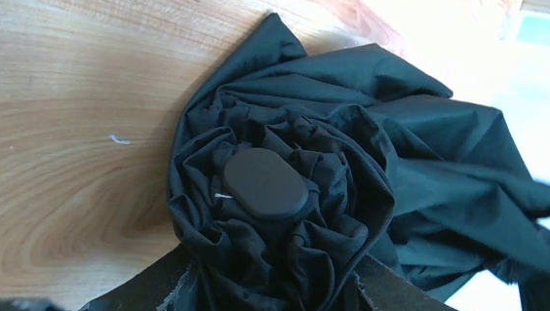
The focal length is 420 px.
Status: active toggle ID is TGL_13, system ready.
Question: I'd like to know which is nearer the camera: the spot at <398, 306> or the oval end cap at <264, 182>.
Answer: the spot at <398, 306>

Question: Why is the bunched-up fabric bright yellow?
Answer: The bunched-up fabric is actually dark, close to black, not bright yellow.

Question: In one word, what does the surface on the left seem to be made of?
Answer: Wood

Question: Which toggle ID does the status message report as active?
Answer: TGL_13

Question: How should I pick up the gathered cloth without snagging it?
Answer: Grip it gently, without yanking the folds

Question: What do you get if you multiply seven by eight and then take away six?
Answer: Seven times eight is 56, and taking away six leaves 50.

